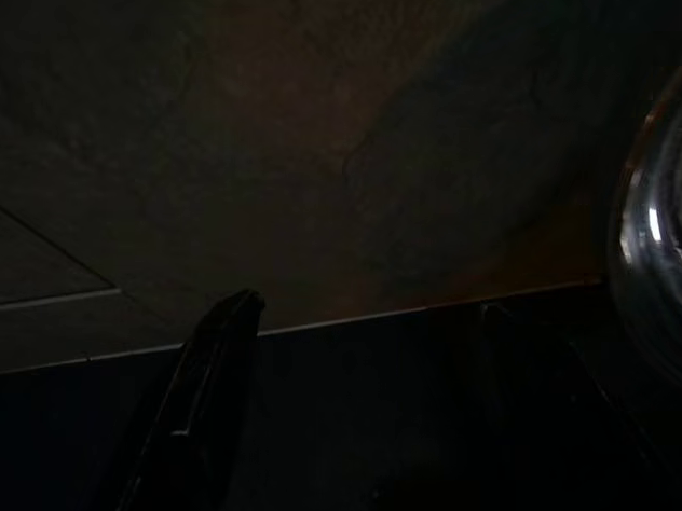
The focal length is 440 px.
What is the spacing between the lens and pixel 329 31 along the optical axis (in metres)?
0.201

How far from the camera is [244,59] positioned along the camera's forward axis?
0.685ft

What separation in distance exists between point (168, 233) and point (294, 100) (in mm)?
170

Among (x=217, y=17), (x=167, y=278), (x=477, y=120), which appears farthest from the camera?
(x=167, y=278)

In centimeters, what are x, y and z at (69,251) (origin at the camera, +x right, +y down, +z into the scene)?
(-22.3, -0.3, 36.1)

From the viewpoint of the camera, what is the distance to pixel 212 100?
0.230m

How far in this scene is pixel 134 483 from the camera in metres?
0.061

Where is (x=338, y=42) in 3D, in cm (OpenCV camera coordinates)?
(-0.1, -10.1, 20.6)

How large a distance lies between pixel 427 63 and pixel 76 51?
0.542 feet

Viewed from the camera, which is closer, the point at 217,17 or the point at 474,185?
the point at 217,17

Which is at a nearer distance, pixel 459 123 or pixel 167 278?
pixel 459 123

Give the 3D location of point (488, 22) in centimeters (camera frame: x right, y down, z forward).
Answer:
(7.0, -11.0, 20.5)

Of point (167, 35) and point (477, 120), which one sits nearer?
point (167, 35)

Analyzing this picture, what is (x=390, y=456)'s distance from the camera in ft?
2.190

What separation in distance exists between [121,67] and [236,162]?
0.282 feet

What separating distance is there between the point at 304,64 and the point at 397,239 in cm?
21.6

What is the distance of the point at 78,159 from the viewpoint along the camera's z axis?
0.261m

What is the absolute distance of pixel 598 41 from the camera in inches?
8.68

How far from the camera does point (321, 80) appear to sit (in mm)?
226

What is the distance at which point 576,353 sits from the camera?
80mm

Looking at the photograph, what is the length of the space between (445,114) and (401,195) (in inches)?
3.35

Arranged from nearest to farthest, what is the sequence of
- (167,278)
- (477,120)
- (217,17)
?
(217,17) → (477,120) → (167,278)

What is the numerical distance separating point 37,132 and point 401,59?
0.200 m
